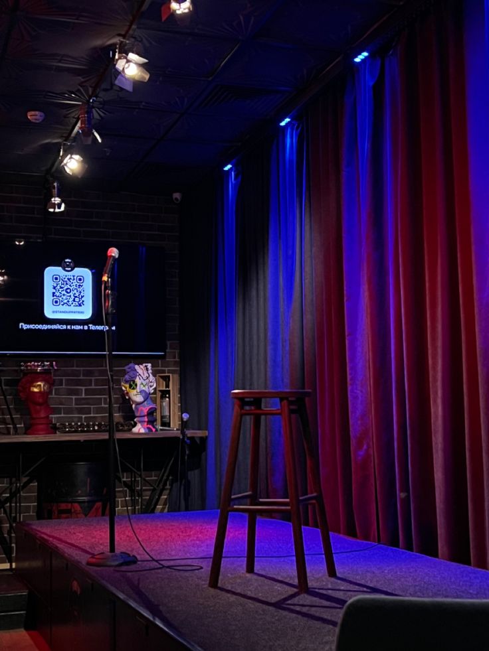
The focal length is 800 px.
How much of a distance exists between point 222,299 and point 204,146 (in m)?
1.08

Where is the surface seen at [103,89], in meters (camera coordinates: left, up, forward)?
(0.75, 1.26, 4.24)

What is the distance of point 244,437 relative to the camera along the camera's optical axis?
522 cm

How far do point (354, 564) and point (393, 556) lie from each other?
243 millimetres

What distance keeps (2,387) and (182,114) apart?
241cm

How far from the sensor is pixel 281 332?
481 centimetres

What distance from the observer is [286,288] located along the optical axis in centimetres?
473

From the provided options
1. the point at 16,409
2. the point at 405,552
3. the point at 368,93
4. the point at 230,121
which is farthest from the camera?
the point at 16,409

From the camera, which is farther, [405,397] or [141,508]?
[141,508]

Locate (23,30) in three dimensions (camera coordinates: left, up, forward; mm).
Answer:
(1013, 1355, 3658)

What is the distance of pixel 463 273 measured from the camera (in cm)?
321

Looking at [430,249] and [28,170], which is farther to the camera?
[28,170]

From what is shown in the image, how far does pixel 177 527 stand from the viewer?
13.8 feet

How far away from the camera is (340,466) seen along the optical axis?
4.06 m

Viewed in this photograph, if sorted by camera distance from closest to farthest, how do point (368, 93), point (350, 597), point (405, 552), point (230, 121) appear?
1. point (350, 597)
2. point (405, 552)
3. point (368, 93)
4. point (230, 121)

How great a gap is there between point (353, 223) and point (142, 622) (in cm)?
235

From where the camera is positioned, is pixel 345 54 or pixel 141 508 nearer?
pixel 345 54

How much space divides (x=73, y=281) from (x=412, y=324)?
324cm

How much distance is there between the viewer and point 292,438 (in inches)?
105

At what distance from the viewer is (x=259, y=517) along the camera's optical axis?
4738 millimetres

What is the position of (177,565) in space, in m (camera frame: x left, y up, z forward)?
(0.27, -0.95, 3.16)

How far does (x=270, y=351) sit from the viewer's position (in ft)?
15.9

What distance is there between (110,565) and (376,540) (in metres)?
1.32
